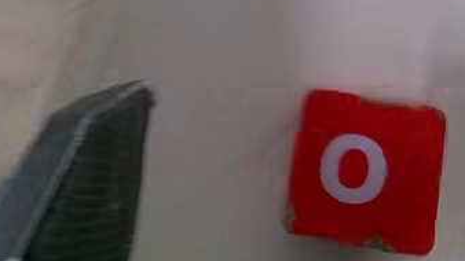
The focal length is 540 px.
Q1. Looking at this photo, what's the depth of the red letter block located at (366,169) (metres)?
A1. Roughly 0.111 m from the viewpoint.

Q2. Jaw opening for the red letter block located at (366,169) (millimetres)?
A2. 30 mm wide.

